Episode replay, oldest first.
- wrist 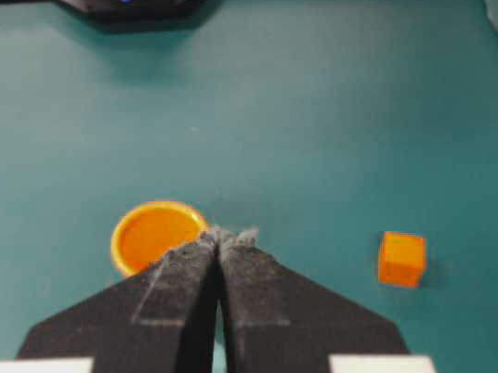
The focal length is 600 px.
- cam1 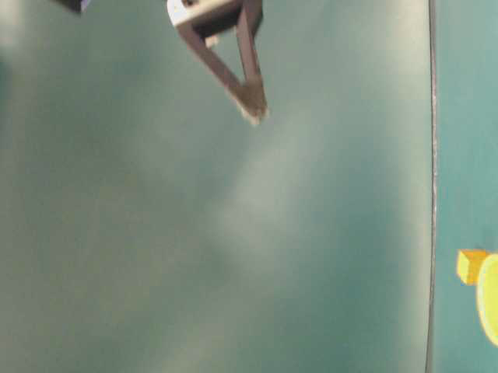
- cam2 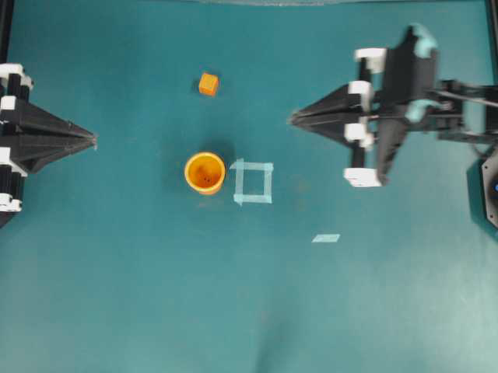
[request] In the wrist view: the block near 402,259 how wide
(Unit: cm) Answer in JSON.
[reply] {"result_cm": 3.2}
